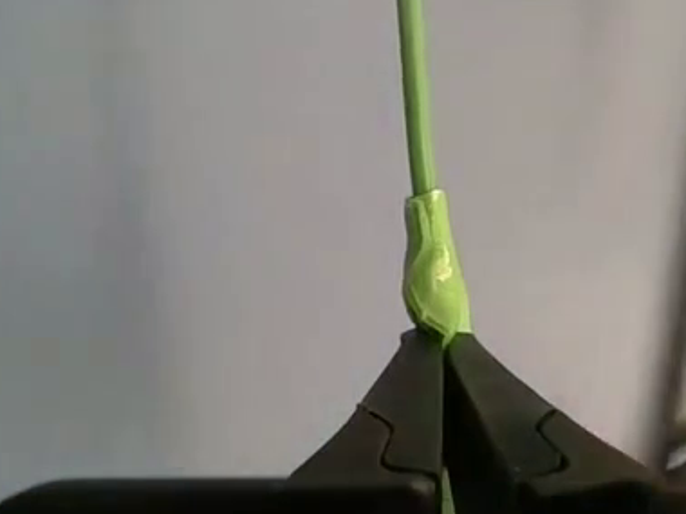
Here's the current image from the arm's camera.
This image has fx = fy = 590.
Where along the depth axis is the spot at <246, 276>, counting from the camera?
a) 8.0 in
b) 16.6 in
a
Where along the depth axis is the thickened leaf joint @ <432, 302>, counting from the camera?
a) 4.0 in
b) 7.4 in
a
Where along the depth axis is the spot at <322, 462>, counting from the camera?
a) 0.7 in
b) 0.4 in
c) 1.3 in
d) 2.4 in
d
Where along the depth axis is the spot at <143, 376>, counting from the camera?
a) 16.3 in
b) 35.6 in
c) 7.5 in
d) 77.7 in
c
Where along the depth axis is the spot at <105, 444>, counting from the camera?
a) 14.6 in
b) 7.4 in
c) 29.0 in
b
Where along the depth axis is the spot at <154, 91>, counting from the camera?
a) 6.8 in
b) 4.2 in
a
